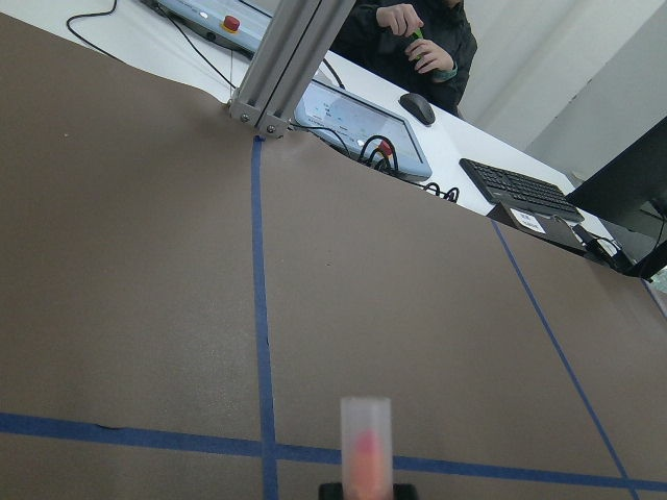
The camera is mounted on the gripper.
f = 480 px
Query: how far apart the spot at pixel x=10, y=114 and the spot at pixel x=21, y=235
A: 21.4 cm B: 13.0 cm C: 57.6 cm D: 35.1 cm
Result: B: 13.0 cm
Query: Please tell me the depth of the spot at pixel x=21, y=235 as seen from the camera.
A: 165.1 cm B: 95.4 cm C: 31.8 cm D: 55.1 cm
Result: C: 31.8 cm
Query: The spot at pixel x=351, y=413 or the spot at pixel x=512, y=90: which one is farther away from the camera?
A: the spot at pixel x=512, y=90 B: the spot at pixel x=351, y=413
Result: A: the spot at pixel x=512, y=90
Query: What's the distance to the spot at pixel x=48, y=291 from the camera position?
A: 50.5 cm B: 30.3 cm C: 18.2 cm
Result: B: 30.3 cm
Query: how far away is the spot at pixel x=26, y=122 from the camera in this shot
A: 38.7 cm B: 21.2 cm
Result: A: 38.7 cm
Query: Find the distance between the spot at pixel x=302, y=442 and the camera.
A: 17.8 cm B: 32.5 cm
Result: B: 32.5 cm
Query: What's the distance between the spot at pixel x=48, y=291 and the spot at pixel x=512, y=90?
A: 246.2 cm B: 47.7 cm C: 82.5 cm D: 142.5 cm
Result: A: 246.2 cm
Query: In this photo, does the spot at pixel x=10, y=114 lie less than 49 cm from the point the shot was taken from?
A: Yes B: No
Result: A: Yes
